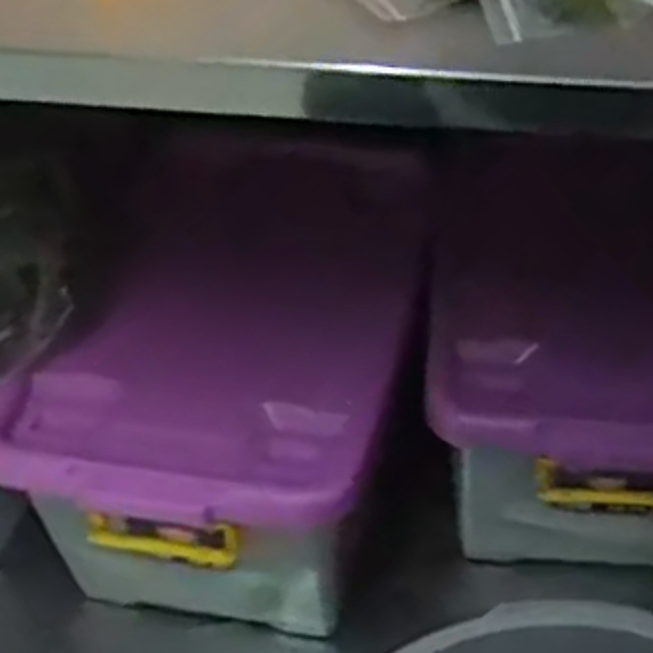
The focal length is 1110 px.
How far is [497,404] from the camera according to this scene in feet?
3.392

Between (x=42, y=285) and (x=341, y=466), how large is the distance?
342mm

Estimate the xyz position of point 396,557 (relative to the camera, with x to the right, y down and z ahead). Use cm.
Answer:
(8.2, 26.8, 128.5)

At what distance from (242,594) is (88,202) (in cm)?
42.7

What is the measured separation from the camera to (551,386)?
1.018m

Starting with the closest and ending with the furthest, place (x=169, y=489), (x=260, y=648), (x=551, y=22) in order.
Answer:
(x=551, y=22)
(x=169, y=489)
(x=260, y=648)

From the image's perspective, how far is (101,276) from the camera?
1114mm

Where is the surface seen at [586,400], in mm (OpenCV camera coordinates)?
(241, 69, 1008)

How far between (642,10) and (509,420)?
1.711 ft

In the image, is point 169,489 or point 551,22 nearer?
point 551,22

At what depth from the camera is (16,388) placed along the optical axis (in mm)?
1074

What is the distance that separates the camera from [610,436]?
1.013 meters

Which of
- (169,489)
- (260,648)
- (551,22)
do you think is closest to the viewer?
(551,22)

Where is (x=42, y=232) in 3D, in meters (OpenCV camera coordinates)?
(-0.270, -0.090, 1.095)

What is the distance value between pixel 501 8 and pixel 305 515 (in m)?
0.482

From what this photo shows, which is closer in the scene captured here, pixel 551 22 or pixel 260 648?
pixel 551 22

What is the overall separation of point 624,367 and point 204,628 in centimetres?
54.0

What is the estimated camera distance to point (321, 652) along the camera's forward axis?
1.166 m

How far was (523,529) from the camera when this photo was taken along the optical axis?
116.4 cm

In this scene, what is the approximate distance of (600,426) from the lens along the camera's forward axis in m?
1.010

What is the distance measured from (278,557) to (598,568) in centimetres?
35.2

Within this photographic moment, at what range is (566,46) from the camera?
1.908 feet
